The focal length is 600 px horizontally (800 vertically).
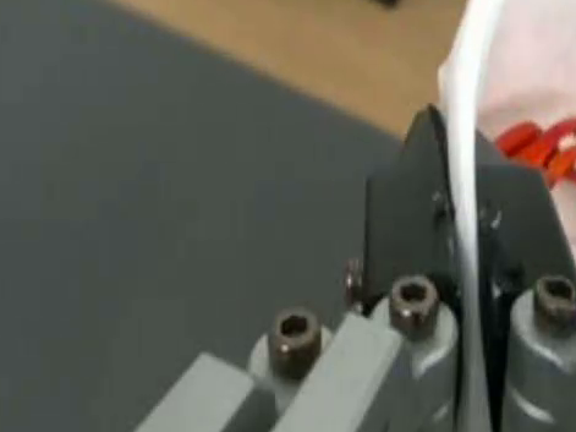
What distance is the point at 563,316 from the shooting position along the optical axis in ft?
0.29

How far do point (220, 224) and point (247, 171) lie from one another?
4.4 centimetres

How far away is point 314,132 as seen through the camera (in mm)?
514

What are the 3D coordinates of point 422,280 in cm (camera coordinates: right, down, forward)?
(2.2, 0.8, 9.7)

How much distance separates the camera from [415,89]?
1.929ft

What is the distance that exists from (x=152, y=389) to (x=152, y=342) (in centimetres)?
2.3

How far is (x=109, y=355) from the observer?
14.98 inches

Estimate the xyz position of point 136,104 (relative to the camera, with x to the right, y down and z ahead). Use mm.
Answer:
(-109, -63, 461)

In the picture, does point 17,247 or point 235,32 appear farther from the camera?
point 235,32

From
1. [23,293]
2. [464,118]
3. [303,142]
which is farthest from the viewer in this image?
[303,142]

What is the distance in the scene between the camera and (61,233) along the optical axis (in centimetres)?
40.0

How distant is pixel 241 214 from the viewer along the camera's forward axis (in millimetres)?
454

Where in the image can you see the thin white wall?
(472, 225)

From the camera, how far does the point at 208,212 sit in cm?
44.5

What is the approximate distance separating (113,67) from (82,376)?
0.18m

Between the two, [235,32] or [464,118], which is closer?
[464,118]

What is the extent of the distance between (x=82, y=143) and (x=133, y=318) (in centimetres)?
10.2

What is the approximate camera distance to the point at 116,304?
0.39 metres
